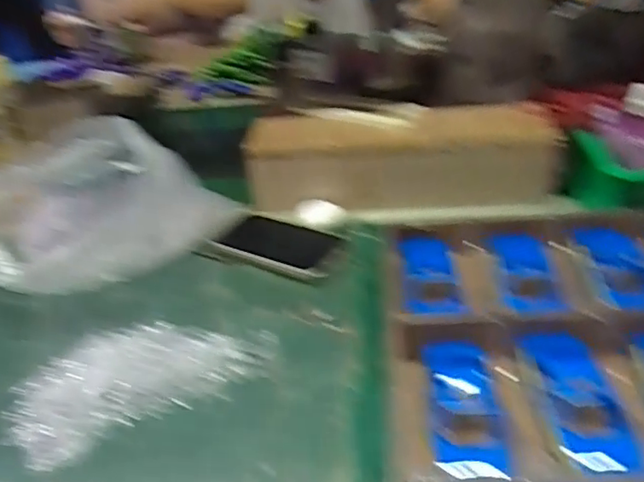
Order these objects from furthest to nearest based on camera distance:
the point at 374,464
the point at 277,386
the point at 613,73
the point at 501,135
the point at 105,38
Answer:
the point at 105,38 → the point at 613,73 → the point at 501,135 → the point at 277,386 → the point at 374,464

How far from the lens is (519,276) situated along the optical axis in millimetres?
567

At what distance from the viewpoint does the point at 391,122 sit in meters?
0.724

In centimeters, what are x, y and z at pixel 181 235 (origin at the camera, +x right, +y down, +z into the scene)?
(-17.2, -0.7, 71.9)

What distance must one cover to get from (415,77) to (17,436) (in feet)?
2.017

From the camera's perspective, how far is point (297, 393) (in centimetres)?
50.1

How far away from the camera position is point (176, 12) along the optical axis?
139.7cm

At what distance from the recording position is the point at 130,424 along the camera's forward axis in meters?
0.479

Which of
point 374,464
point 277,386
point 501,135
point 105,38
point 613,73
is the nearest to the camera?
point 374,464

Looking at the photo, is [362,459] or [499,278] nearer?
[362,459]

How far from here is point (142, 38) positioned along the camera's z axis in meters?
1.365

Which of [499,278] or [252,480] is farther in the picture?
[499,278]

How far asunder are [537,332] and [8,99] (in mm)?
652

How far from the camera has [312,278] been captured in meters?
0.618

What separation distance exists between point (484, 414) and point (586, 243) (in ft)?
0.909

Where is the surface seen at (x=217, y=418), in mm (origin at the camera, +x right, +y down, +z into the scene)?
(-85, 145, 482)

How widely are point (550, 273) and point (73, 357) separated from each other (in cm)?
44.4

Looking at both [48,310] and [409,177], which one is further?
[409,177]

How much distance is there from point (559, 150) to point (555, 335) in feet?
0.862

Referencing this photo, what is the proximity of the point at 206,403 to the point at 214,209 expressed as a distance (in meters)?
0.284

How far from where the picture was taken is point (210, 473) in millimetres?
439

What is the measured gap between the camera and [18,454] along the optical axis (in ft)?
1.514

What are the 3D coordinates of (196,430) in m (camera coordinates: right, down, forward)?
(-0.101, 0.152, 0.472)
